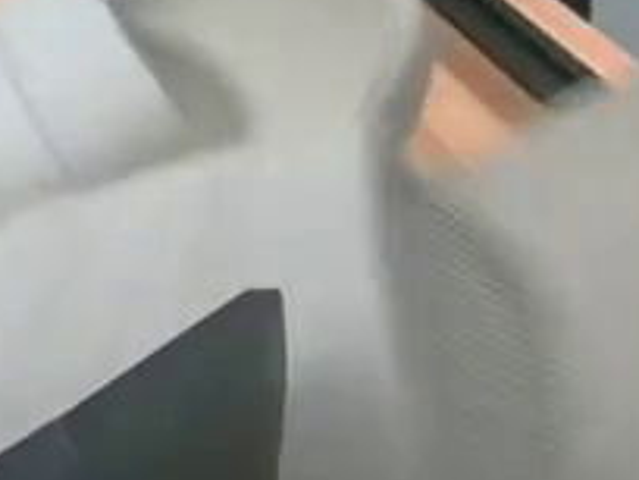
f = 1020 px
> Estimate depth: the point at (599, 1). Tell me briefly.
The point at (599, 1) sits 156.5cm from the camera.
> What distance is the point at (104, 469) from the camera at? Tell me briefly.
The point at (104, 469) sits 6.9cm from the camera.
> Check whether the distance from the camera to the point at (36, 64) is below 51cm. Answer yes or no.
yes
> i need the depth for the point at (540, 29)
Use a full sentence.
The distance between the lens and the point at (540, 29) is 40.6cm.
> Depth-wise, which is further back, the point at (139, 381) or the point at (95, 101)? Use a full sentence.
Comparing the point at (139, 381) with the point at (95, 101), the object at greater depth is the point at (95, 101).
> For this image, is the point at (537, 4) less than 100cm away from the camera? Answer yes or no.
yes
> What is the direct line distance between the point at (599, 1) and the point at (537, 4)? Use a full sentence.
Taking depth into account, the point at (599, 1) and the point at (537, 4) are 123.4cm apart.
